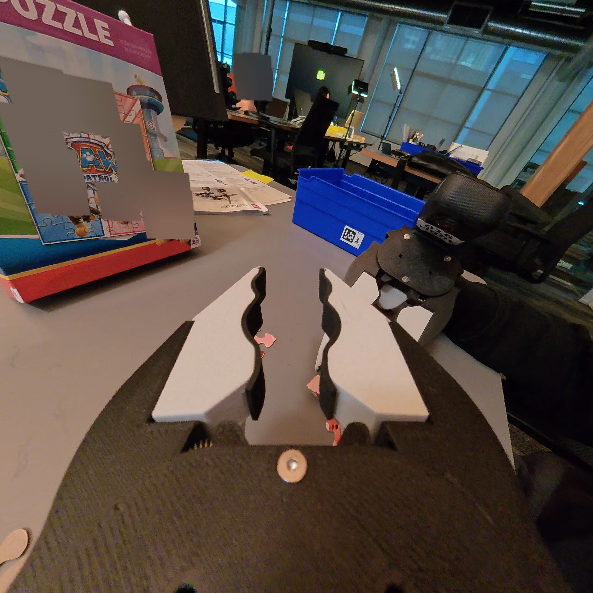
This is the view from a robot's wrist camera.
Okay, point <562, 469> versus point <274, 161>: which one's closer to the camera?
Pretty sure it's point <562, 469>.

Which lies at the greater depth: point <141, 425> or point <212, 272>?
Point <212, 272> is further away.

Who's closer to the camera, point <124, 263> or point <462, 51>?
Point <124, 263>, by the look of it.

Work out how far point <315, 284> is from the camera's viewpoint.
It's roughly 36.4 centimeters from the lens.

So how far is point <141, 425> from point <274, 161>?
Around 258.8 centimeters.

